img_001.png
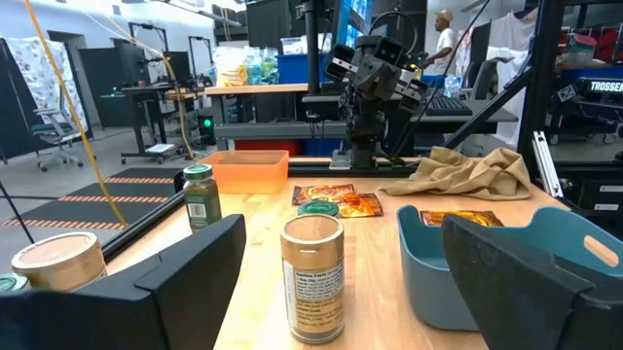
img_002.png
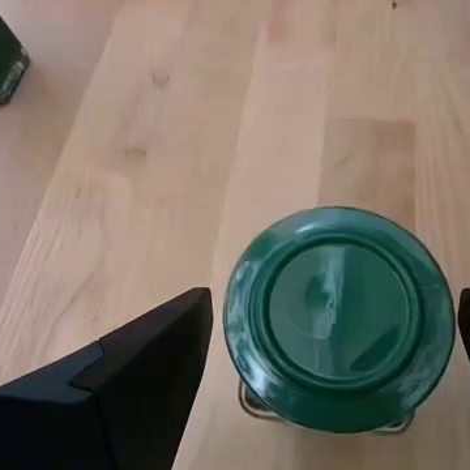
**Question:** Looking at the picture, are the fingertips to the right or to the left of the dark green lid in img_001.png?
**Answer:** right

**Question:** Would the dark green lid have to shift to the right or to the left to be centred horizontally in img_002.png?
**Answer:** left

